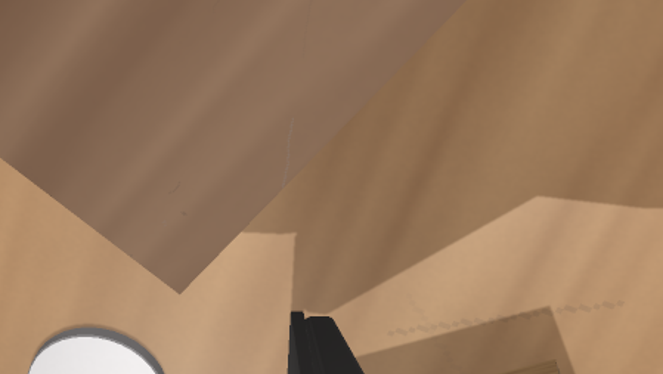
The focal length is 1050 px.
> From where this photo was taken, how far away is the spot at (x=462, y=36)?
About 0.109 metres from the camera.
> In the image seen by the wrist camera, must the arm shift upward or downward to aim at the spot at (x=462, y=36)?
Up.
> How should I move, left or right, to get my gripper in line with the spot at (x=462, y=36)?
Going by the photo, right.
